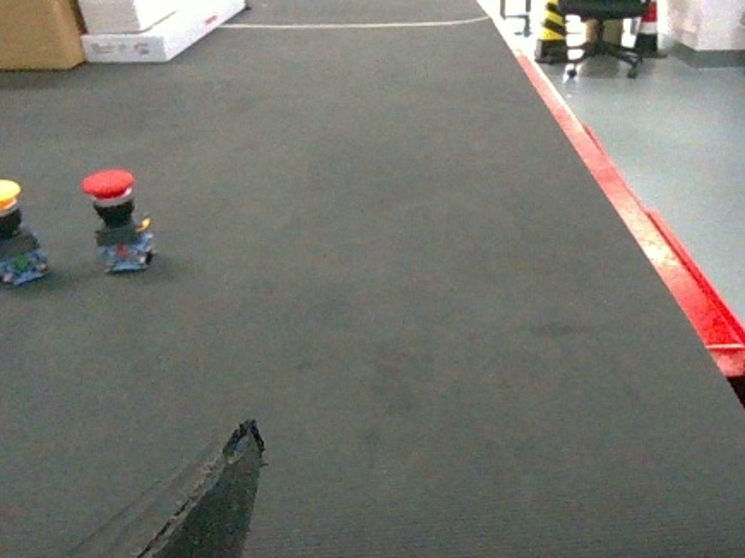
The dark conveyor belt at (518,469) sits 29.7 centimeters from the gripper's fingertips.
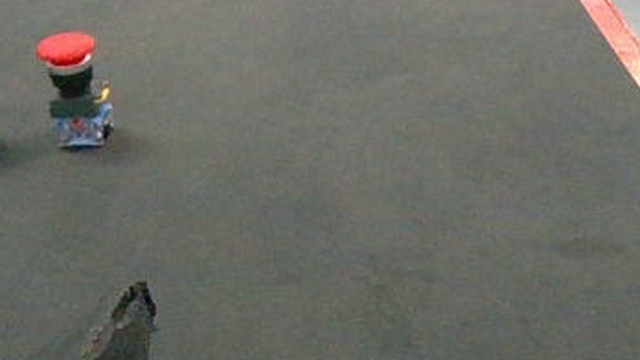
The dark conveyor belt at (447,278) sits 32.8 centimeters from the gripper's fingertips.
